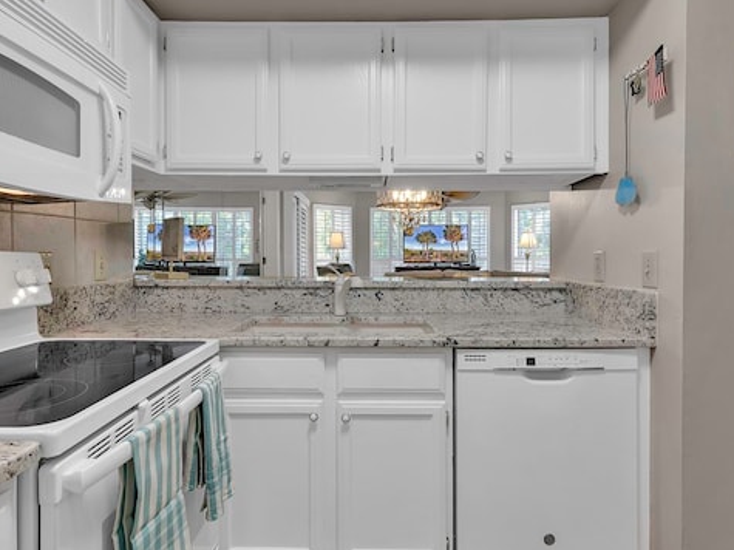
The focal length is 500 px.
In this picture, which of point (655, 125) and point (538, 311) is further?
point (538, 311)

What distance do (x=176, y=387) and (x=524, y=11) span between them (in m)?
1.84

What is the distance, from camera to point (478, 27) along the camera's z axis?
78.6 inches

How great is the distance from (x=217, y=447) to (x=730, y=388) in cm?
152

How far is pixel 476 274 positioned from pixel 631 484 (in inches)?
84.9

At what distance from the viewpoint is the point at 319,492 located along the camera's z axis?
1.71 meters

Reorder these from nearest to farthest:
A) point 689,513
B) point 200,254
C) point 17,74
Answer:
point 17,74 < point 689,513 < point 200,254

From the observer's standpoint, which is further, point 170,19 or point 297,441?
point 170,19

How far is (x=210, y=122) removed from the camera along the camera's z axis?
79.5 inches

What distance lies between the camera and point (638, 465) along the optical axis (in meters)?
1.70

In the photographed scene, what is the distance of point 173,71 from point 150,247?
97 cm

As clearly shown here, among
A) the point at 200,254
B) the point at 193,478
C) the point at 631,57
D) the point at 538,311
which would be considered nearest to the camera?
the point at 193,478

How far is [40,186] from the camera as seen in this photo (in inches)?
41.3

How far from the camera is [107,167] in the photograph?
1.29m

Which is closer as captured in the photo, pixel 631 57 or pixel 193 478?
pixel 193 478

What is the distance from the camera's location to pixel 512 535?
170 cm

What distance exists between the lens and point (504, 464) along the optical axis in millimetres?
1694

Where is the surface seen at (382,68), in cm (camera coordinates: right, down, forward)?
(6, -83, 201)

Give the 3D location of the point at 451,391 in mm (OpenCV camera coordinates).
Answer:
(286, 394, 1710)

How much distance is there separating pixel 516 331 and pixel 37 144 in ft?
5.04

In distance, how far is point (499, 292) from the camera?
2.30 metres

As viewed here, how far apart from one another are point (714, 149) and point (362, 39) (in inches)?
51.0

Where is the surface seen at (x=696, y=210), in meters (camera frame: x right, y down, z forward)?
(0.98, -0.19, 1.52)
